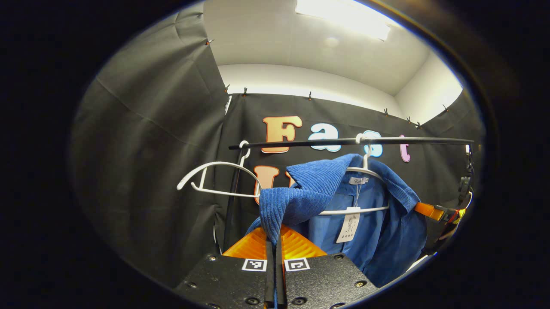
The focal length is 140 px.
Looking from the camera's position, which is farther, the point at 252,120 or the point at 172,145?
the point at 252,120

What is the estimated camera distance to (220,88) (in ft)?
2.692

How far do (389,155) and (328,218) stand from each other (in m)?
0.963

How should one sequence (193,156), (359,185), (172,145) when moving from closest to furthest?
(359,185) < (172,145) < (193,156)

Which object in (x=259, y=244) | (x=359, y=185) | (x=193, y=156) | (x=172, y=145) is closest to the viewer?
(x=259, y=244)

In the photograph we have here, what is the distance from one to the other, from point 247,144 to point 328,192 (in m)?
0.301

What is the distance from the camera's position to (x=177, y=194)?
0.511 meters

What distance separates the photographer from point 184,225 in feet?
1.724

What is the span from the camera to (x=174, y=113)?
43.0cm

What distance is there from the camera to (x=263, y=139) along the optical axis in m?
0.869

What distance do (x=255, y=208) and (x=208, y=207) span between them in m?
0.294

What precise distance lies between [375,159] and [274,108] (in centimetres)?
83.6

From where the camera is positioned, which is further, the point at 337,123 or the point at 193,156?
the point at 337,123

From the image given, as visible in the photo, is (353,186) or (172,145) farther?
(172,145)

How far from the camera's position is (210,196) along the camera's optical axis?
2.460ft

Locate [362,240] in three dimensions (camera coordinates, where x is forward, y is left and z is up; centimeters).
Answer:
(20.9, -20.6, -22.4)

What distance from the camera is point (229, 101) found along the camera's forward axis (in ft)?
3.348

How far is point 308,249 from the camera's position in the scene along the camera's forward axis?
81mm

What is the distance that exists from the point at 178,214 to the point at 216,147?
0.528 metres

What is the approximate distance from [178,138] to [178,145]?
0.033 meters

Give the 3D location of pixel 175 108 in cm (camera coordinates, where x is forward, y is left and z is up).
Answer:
(43.2, 41.1, 22.6)

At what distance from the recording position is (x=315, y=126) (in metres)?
0.894

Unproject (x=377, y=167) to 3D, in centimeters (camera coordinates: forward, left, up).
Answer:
(24.0, -22.8, -2.8)
